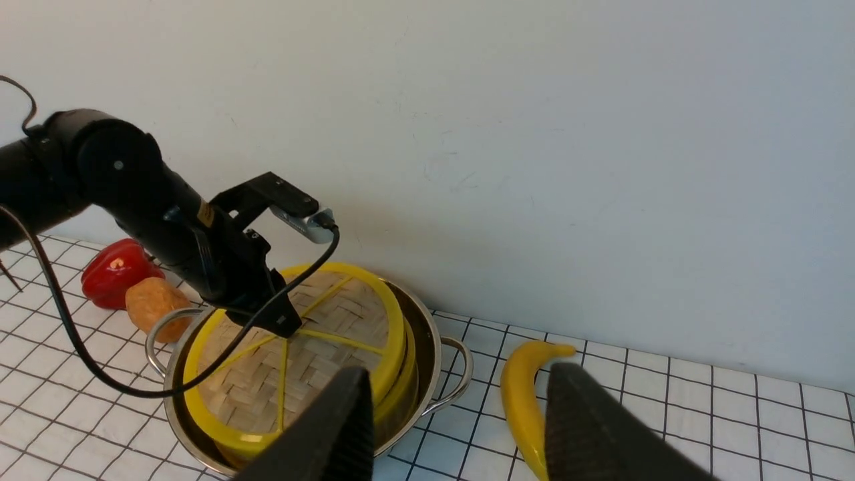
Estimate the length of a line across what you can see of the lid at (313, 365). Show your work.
Physical size ~ 22.6 cm
Endpoints: (228, 447), (391, 292)
Size in the image = sqrt((391 - 228)**2 + (447 - 292)**2) = 225 px
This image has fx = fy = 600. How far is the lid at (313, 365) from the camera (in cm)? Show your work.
Distance = focal length * physical size / size in the image = 600 * 22.6 / 225 = 60.3 cm
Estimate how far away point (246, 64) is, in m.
0.624
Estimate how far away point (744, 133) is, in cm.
52.7
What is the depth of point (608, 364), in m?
0.712
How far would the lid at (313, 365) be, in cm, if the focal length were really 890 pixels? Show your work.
Distance = focal length * physical size / size in the image = 890 * 22.6 / 225 = 89.4 cm
